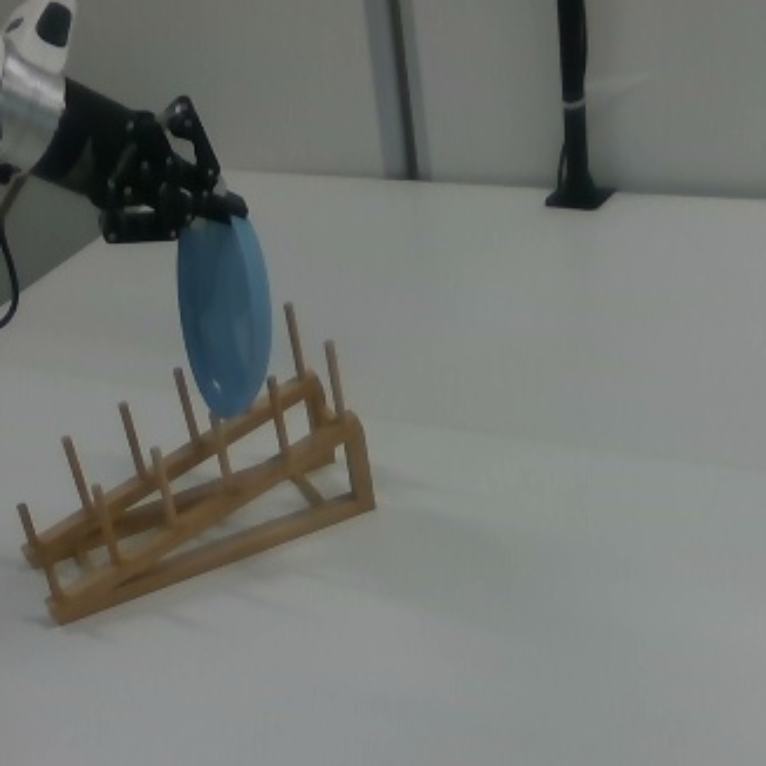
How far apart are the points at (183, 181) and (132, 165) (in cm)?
4.2
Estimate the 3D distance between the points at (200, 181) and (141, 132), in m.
0.065
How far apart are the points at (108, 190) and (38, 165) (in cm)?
6.3
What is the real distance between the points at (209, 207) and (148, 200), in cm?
5.6
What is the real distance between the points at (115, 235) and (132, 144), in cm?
8.2
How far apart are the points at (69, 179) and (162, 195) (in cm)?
8.3
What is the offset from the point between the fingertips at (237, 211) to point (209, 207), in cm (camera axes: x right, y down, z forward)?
-2.1, 0.0, -1.9
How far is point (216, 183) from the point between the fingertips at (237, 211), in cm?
3.7
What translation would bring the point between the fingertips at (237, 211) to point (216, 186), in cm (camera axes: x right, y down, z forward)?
-1.3, -1.4, -3.2
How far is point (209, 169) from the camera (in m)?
1.094
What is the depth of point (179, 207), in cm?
111.2
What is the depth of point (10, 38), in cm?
100.3
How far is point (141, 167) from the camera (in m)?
1.066
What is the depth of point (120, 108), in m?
1.047
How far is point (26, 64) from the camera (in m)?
0.987
